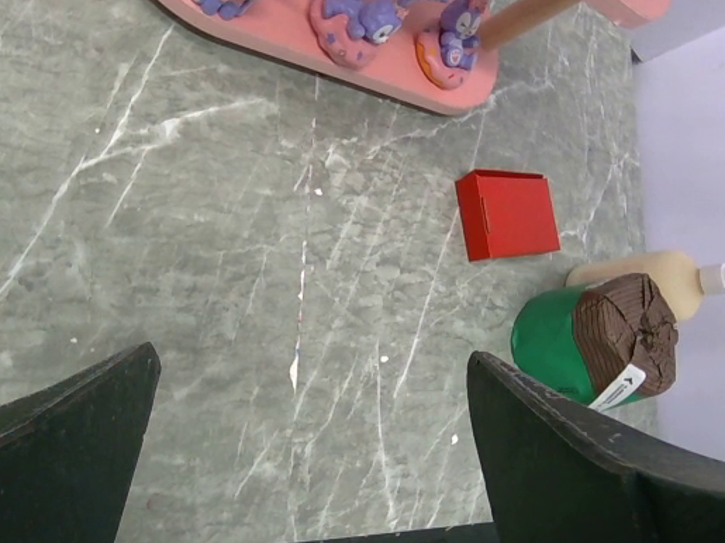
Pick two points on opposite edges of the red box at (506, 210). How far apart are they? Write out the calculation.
Real size ~ 8.6 cm
Edge pixels: (500, 171), (514, 255)
Apparent size = sqrt((514 - 500)**2 + (255 - 171)**2) = 85 px
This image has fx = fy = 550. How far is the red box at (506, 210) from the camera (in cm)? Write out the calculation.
Distance from the camera = focal length * real size / apparent size = 550 * 8.6 / 85 = 55.6 cm
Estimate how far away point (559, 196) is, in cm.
66.0
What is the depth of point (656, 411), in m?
0.766
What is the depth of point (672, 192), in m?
0.824
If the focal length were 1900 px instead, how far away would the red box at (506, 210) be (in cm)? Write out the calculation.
Distance from the camera = focal length * real size / apparent size = 1900 * 8.6 / 85 = 192.2 cm
